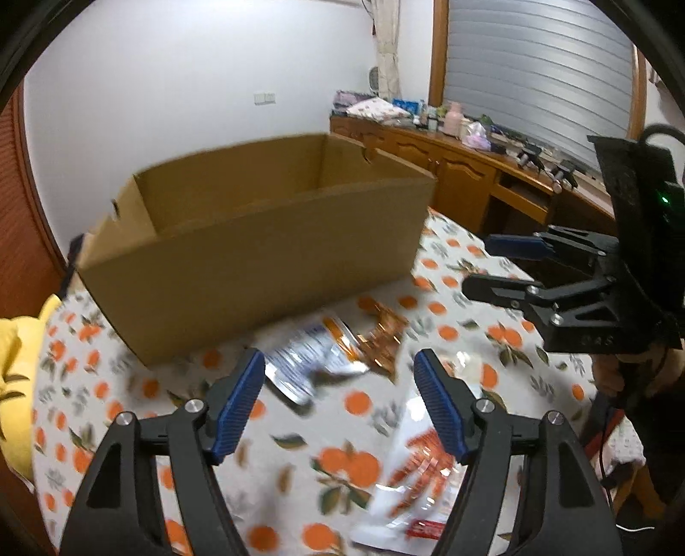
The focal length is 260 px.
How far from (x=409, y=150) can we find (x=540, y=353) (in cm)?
154.6

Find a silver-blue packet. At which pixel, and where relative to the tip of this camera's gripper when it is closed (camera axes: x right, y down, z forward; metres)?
(311,364), offset (-0.022, 0.026, 0.062)

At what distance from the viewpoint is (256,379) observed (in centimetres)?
10.1

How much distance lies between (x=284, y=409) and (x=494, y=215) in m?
1.483

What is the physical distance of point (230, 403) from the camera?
75 millimetres

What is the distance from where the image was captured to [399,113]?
1535 millimetres

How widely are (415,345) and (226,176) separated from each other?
32.8 centimetres

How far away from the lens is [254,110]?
5.250 ft

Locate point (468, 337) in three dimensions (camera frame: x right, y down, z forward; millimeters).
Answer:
(126, 53, 236)

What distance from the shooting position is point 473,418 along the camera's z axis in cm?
6.8

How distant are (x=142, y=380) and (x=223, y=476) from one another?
11.8 cm

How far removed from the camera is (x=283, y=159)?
35.7 cm

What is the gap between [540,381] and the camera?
192 mm

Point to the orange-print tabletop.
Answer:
(111,385)

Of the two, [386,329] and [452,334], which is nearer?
[386,329]

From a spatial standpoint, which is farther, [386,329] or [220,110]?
[220,110]

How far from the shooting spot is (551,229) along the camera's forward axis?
15.4 cm

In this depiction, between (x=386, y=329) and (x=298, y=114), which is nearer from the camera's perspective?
(x=386, y=329)

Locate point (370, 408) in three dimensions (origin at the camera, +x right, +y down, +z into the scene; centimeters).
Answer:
(2.3, 9.4, 18.3)
